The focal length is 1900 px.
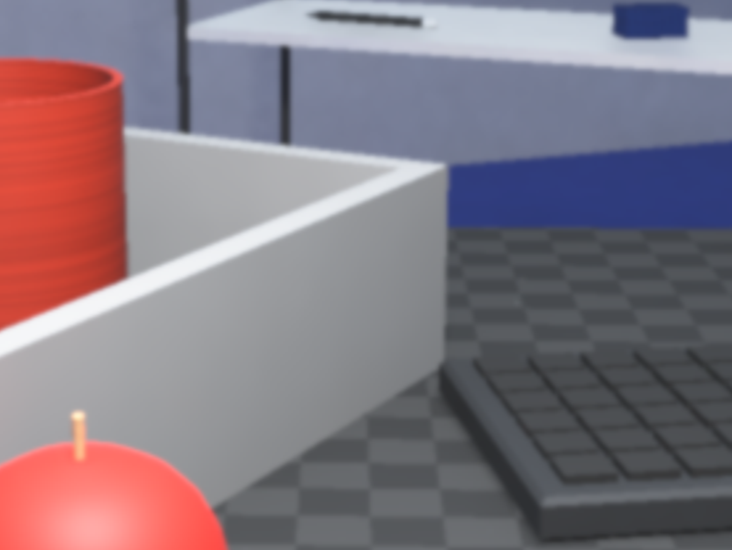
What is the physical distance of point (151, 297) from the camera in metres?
0.523

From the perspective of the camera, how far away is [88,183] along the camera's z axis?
60.8cm

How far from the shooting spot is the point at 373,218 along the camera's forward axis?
635 mm

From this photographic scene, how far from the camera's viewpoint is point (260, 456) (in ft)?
1.933

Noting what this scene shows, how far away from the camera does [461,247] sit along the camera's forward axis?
0.864 m

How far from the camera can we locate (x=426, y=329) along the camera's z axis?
26.91 inches

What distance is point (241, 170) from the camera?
708 millimetres
